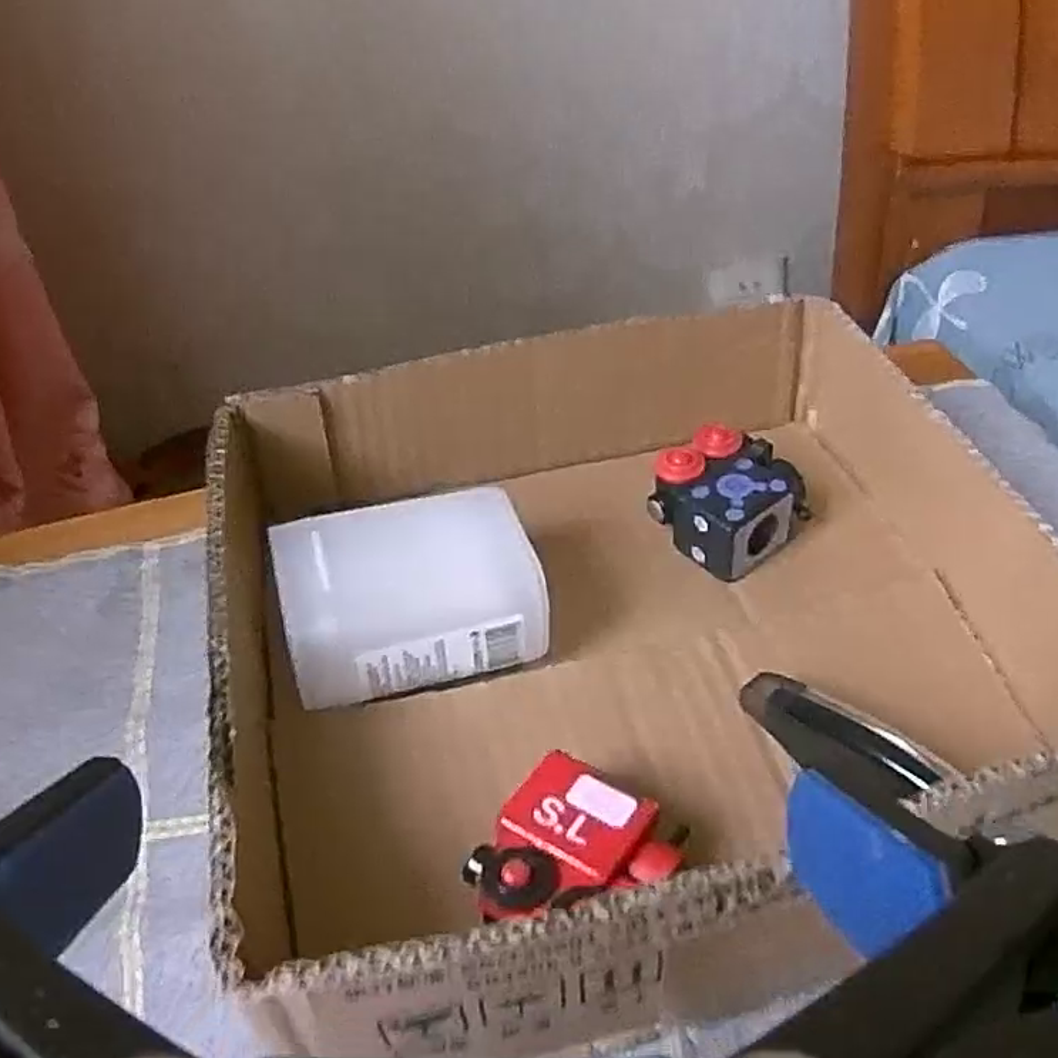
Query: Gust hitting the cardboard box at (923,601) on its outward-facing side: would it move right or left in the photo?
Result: left
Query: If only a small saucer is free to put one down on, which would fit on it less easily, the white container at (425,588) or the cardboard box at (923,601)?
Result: the cardboard box
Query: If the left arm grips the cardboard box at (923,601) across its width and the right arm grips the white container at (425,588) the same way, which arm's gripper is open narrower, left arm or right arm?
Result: right arm
